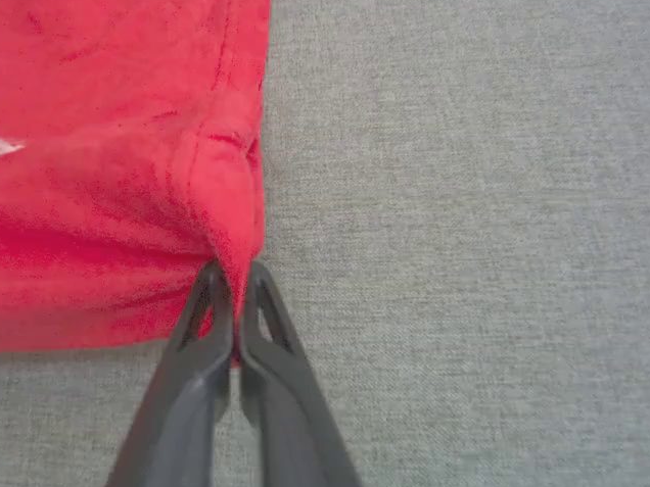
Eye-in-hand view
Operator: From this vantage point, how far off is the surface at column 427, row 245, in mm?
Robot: 166
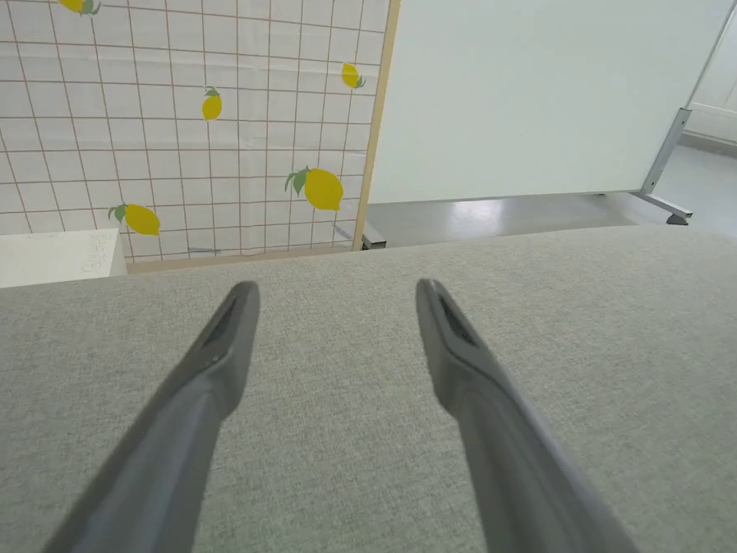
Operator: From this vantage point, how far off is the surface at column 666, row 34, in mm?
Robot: 1132
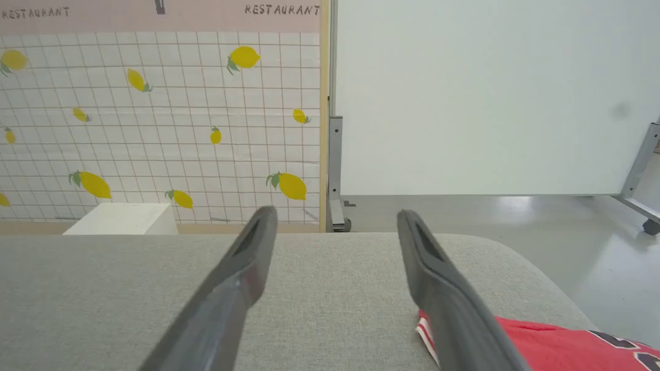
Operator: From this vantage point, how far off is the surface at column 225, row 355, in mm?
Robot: 69
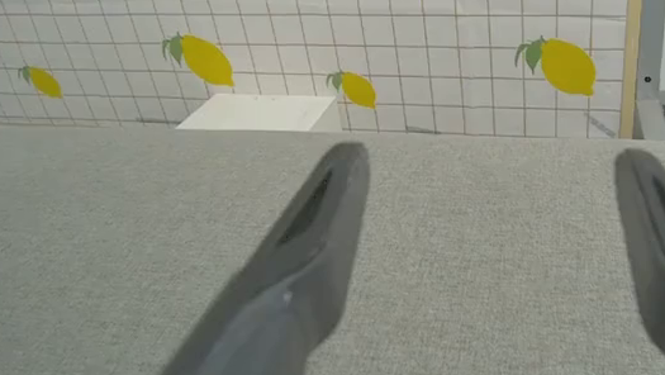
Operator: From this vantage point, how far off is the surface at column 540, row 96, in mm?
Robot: 904
